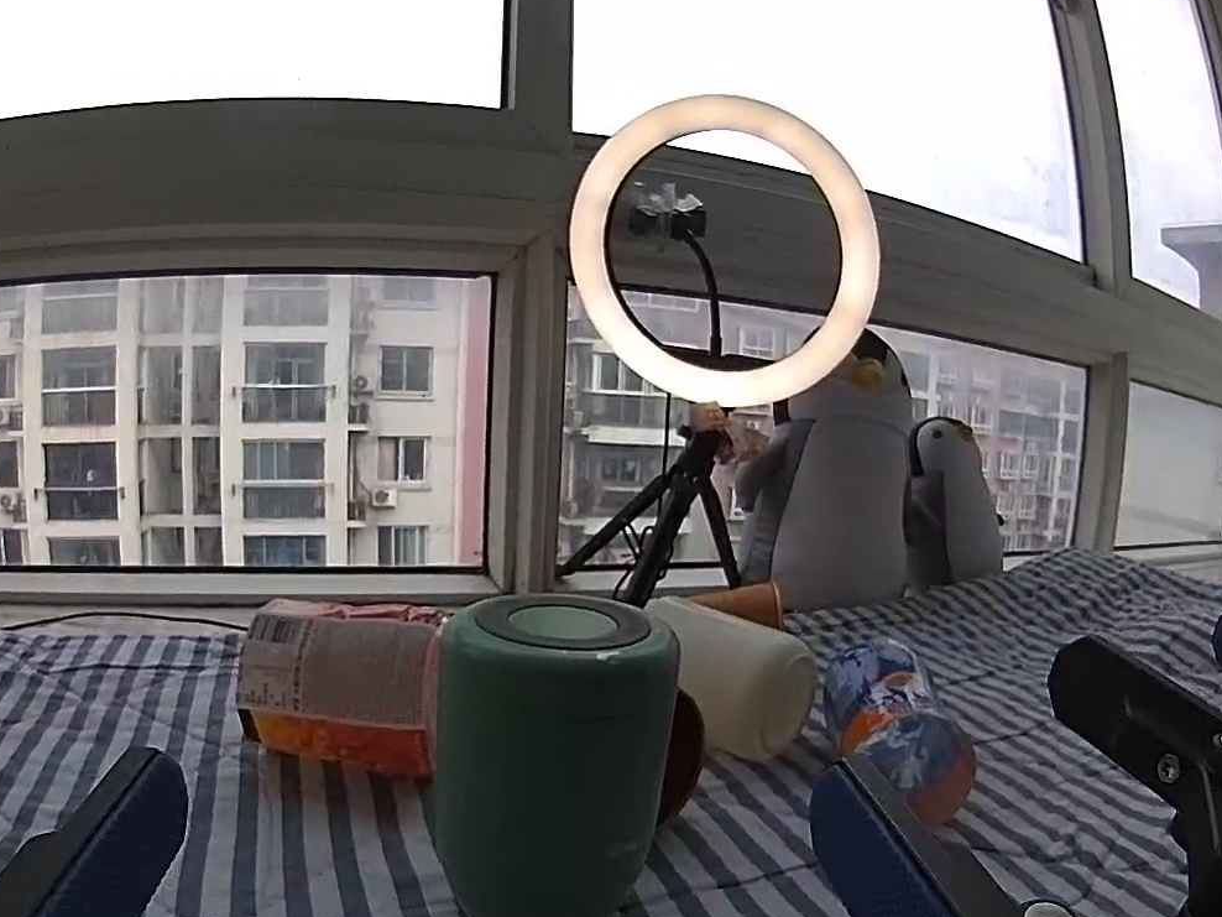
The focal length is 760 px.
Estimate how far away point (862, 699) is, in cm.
33.7
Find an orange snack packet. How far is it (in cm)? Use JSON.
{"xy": [343, 694], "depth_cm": 33.7}
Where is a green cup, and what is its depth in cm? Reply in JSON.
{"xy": [555, 775], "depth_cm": 21.2}
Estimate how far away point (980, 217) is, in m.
0.807
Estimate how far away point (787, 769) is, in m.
0.375
